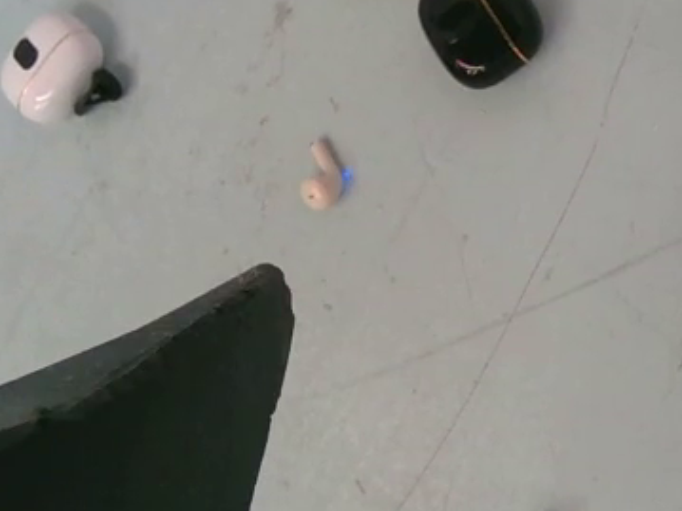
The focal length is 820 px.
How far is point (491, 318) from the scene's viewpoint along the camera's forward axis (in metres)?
0.329

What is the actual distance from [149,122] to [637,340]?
0.261 metres

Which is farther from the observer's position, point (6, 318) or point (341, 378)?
point (6, 318)

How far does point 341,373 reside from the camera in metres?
0.363

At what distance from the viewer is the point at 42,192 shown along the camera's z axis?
1.512 feet

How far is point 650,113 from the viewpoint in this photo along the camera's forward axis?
300 mm

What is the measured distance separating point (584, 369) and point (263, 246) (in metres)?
0.157

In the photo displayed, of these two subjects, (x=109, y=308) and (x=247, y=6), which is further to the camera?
(x=109, y=308)

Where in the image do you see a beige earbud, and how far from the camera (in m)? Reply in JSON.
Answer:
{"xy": [322, 181], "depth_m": 0.363}

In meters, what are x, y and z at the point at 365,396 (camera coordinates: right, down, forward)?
(0.012, 0.058, 0.356)

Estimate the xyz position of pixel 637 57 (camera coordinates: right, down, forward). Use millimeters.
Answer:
(116, -78, 304)

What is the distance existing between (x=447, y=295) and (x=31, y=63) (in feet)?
0.800

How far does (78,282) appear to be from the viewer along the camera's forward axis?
0.442m

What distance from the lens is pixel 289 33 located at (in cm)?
39.1

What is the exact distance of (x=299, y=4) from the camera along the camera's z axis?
0.389 meters

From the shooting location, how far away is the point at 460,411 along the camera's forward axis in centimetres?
33.3

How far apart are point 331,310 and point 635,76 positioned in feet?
0.534
